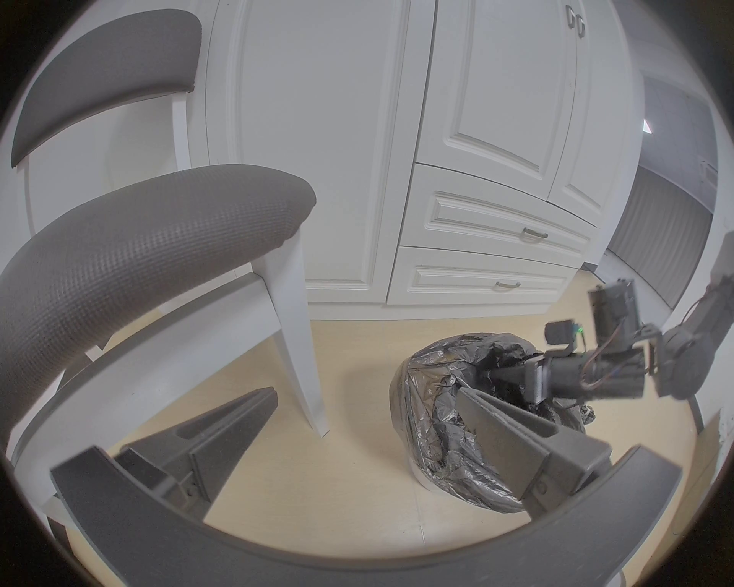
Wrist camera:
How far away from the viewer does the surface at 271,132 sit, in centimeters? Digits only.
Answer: 26.9
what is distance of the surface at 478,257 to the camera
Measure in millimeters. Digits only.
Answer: 487
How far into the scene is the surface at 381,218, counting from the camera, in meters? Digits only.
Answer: 0.403
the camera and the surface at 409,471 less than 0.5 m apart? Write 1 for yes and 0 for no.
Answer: 1
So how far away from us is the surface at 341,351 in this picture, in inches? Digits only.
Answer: 20.5
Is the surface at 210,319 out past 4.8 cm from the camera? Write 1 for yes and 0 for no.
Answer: 1
